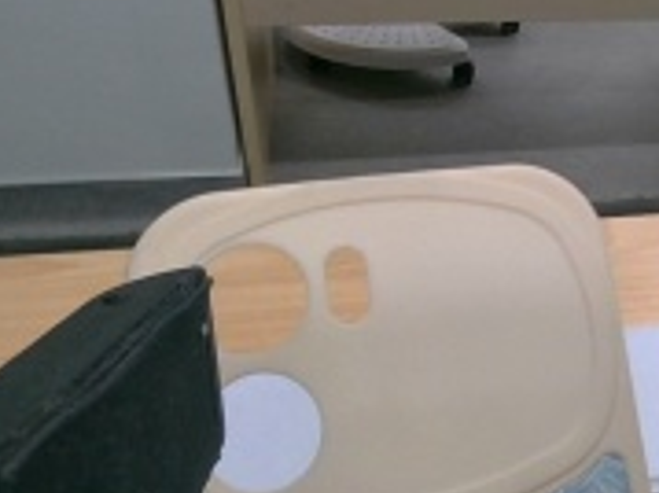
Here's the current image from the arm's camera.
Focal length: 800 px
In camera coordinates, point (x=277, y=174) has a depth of 158.0 centimetres.
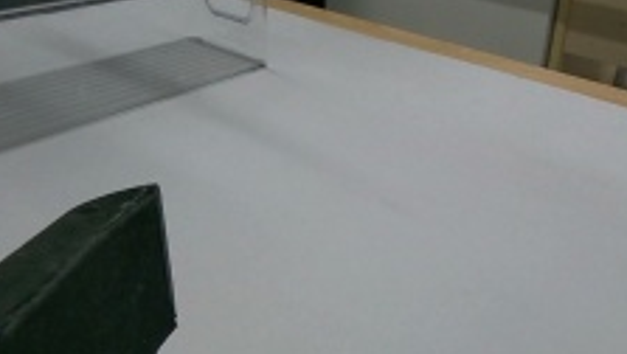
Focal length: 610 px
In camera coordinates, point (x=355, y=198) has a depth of 31.0 centimetres.
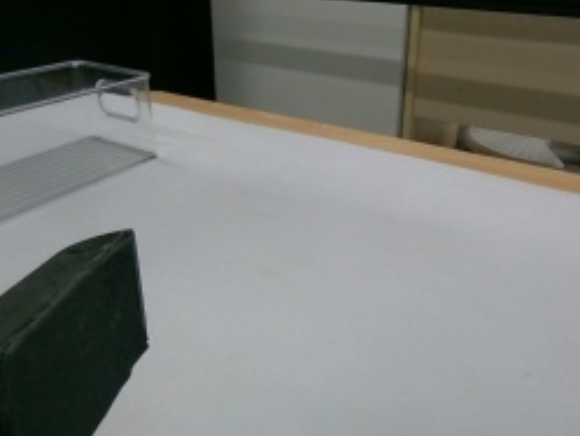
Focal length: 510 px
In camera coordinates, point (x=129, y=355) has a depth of 9.1 centimetres.
